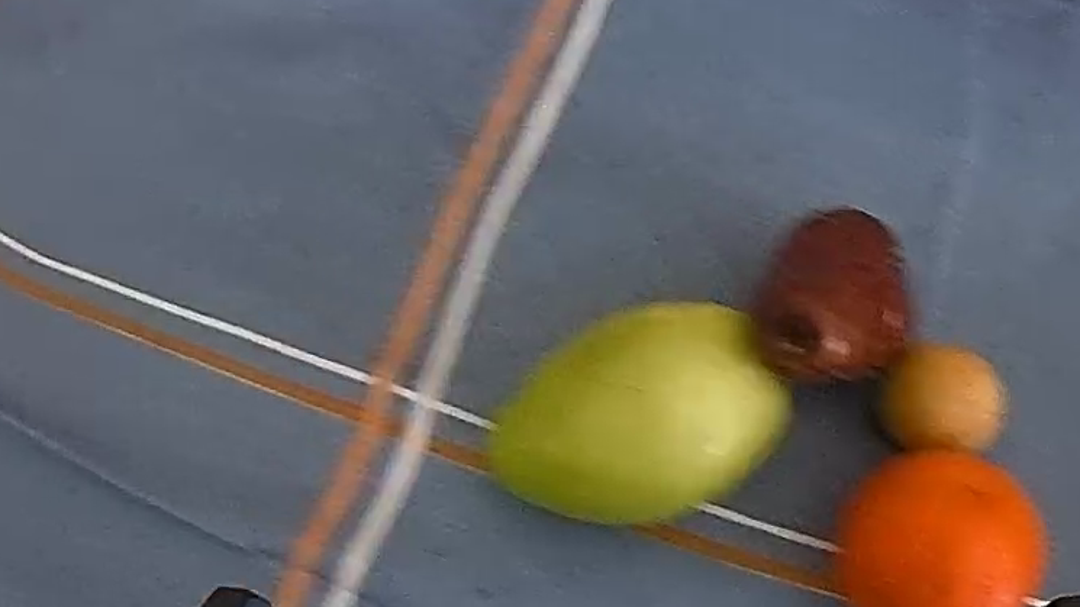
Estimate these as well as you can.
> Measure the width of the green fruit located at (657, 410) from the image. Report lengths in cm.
I'd put it at 5.0cm.
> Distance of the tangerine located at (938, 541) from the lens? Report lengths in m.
Approximately 0.145m.
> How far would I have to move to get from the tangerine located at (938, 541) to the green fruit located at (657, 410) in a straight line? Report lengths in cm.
Roughly 5.4cm.
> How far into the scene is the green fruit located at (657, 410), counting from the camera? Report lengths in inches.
Looks like 5.9in.
